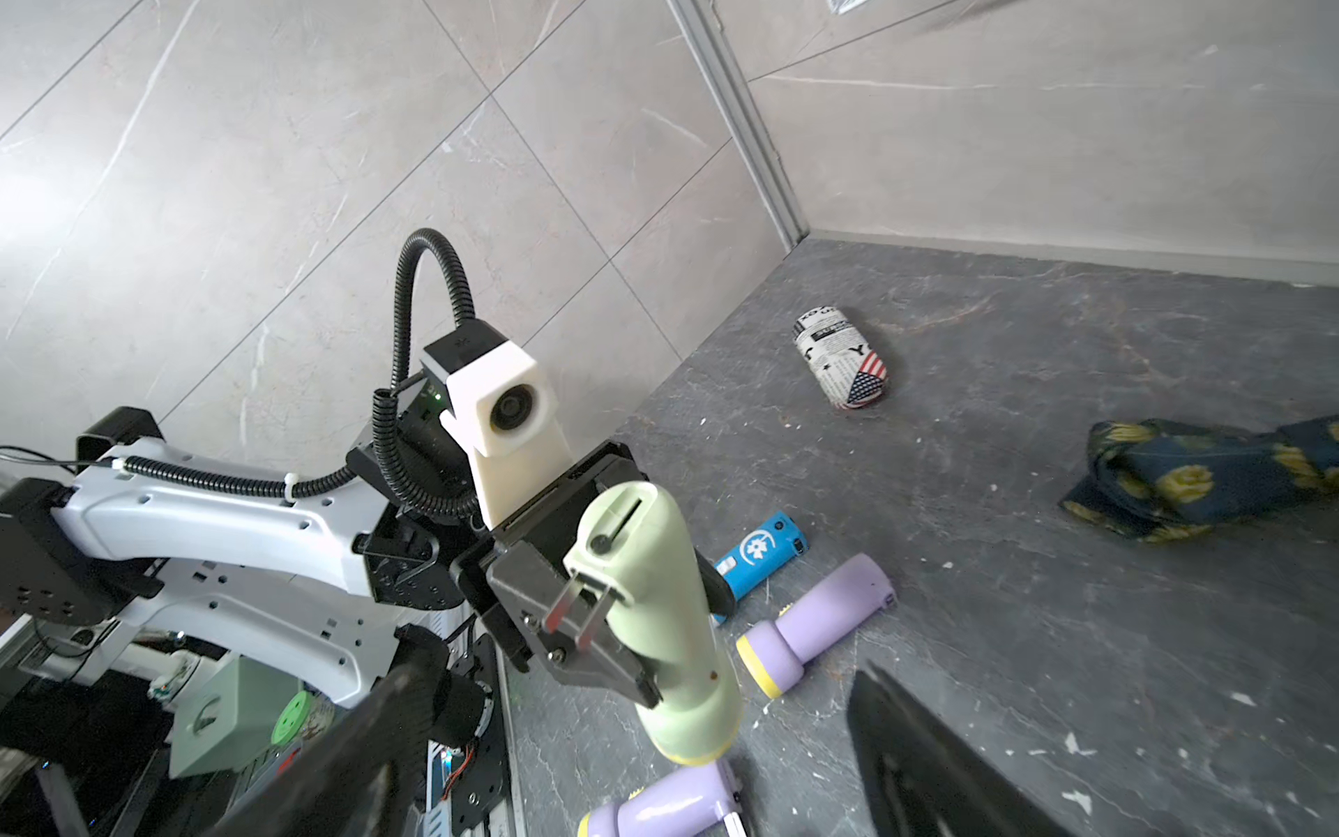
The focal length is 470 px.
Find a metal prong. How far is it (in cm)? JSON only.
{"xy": [607, 600], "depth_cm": 13.6}
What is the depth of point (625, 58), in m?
0.648
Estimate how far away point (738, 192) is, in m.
0.770
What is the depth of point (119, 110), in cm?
49.0
